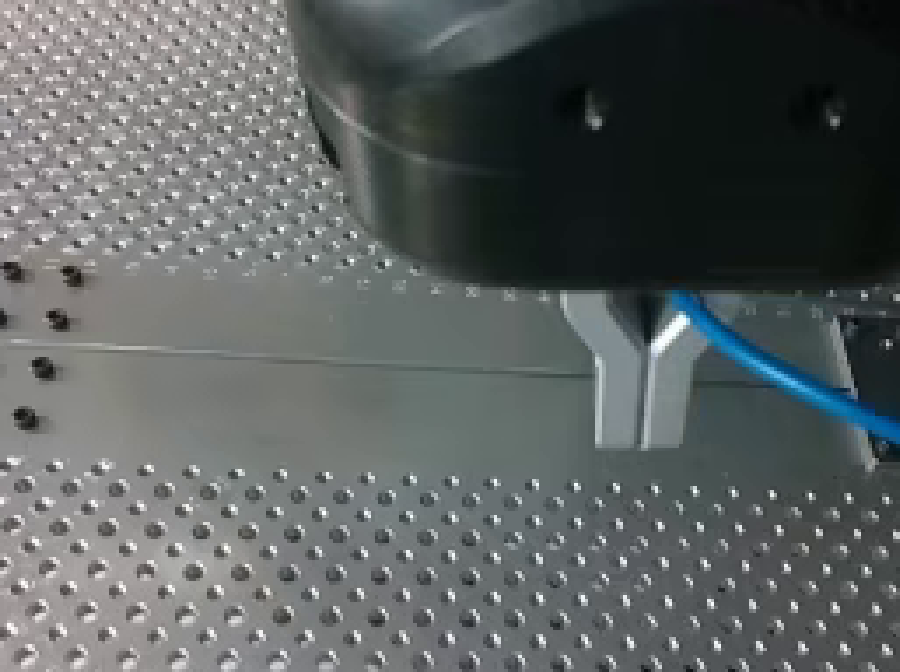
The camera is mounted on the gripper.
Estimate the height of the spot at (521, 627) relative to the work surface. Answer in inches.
0.0

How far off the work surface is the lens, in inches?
17.3

